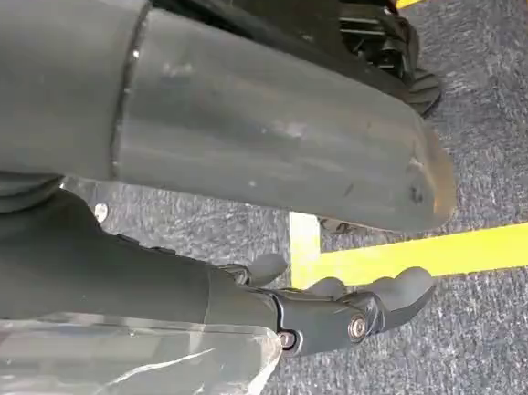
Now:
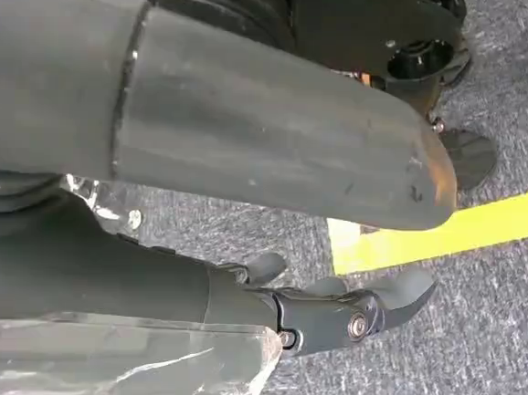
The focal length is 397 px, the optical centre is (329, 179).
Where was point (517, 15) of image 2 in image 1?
[486, 60]
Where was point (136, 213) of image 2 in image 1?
[102, 207]
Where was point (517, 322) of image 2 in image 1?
[456, 351]
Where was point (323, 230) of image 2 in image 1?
[285, 245]
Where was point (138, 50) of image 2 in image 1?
moved
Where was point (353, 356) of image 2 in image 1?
[300, 370]
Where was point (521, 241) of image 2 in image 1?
[467, 275]
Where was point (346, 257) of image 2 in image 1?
[304, 274]
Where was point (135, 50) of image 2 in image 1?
moved
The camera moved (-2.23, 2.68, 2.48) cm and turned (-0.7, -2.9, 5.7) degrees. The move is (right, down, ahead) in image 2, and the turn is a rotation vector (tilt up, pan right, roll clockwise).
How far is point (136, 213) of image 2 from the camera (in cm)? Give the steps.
In image 1: (102, 207)
Lens distortion: small
With the camera's turn undone = (102, 207) rotated by (0.7, 2.9, -5.7) degrees = (132, 222)
Parallax in y = 222 - 213 = 9 px, too small to triangulate
Estimated depth ≈ 100.1 cm
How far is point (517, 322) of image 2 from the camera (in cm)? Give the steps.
In image 1: (456, 351)
Lens distortion: small
With the camera's turn undone = (456, 351) rotated by (0.7, 2.9, -5.7) degrees = (494, 334)
Parallax in x = 494 - 517 = -23 px
Pixels from centre = 494 - 329 = 165 px
Depth = (focal length * move right - pixels from centre * move ahead) / parallax = (397 * (-2.23) - 165 * 2.48) / (-23) = (-885.31 - 409.2) / (-23) = -1294.51 / (-23) = 56.3 cm
